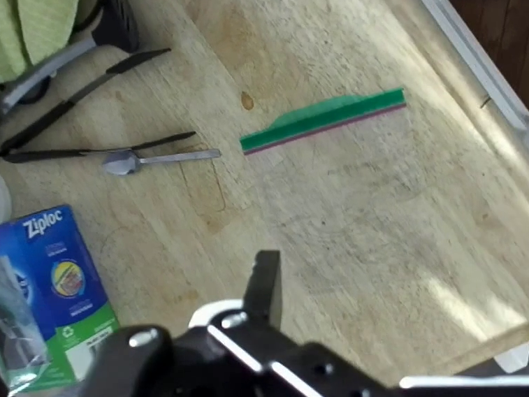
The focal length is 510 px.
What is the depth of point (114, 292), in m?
0.631
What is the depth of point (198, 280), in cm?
57.3
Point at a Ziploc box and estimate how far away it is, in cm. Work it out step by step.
Position in the image: (61, 281)
Edges: (8, 222), (75, 382)
Size in pixels = sqrt((75 - 8)^2 + (382 - 222)^2) = 173 px
Actual size ≈ 19.2 cm
Depth = focal length * actual size / size in pixels = 510 * 19.2 / 173 = 56.6 cm
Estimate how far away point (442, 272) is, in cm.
45.6
